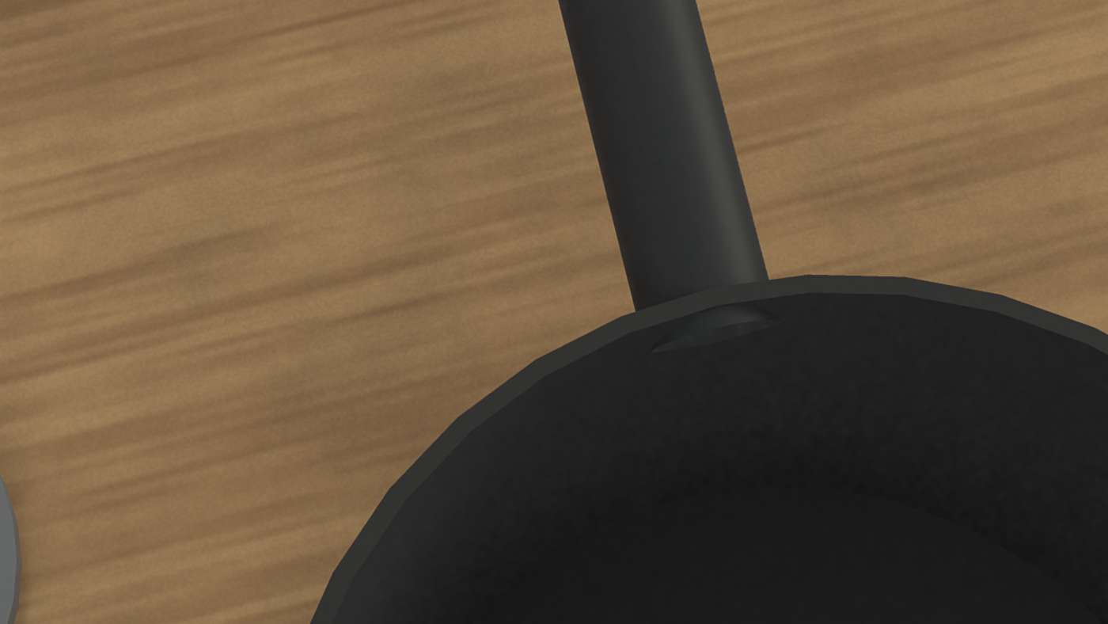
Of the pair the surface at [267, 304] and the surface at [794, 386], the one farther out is the surface at [267, 304].
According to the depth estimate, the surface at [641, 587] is fifteen inches from the camera.
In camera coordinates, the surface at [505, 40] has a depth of seventeen inches.
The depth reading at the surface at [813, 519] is fifteen inches.
